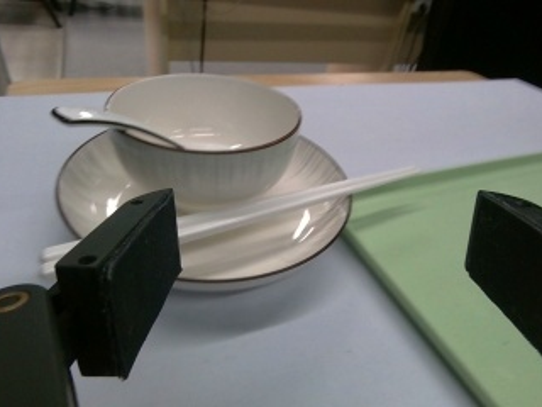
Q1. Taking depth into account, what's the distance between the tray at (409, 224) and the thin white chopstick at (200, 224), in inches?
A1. Looks like 6.3 in.

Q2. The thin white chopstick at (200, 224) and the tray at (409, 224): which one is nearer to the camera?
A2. The thin white chopstick.

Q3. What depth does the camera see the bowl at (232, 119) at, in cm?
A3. I'd estimate 26.9 cm.

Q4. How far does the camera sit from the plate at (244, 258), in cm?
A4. The plate at (244, 258) sits about 22.4 cm away.

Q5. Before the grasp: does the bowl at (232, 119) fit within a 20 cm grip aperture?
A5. Yes.

